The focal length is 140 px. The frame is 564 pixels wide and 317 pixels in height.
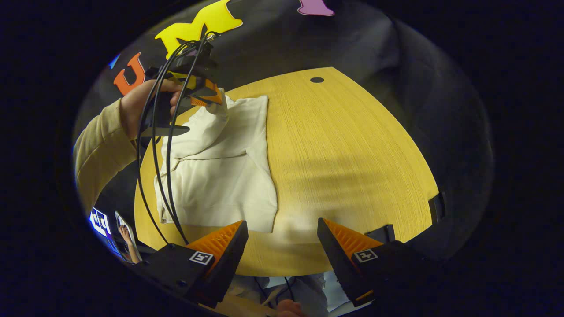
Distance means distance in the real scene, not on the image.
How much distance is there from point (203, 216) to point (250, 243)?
0.134m

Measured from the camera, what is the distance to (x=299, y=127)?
0.341 m

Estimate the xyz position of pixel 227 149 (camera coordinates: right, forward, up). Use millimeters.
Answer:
(-146, 349, 38)

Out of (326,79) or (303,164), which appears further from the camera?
(326,79)

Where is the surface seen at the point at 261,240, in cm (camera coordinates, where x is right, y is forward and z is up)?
(-3.9, 22.4, -16.6)

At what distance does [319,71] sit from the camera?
504 millimetres

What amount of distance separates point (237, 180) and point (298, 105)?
300 mm

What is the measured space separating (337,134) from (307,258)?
0.301 m

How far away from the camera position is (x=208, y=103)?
24.1cm

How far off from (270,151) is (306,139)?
87mm

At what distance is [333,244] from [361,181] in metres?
0.187

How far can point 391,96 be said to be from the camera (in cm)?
53.0

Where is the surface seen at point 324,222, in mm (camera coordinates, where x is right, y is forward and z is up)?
(44, 130, -71)

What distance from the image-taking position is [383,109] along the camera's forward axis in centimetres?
31.6

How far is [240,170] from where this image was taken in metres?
0.308

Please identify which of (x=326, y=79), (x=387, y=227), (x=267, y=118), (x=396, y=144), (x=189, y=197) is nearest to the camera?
(x=387, y=227)

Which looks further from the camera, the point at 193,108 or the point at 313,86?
the point at 193,108

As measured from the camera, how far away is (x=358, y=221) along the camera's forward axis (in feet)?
0.666

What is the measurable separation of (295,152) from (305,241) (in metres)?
0.206

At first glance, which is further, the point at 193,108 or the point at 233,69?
the point at 193,108

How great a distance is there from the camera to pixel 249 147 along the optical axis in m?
0.319

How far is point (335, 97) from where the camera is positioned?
37.8 centimetres

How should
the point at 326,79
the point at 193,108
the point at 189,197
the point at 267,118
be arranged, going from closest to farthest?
the point at 189,197
the point at 267,118
the point at 326,79
the point at 193,108
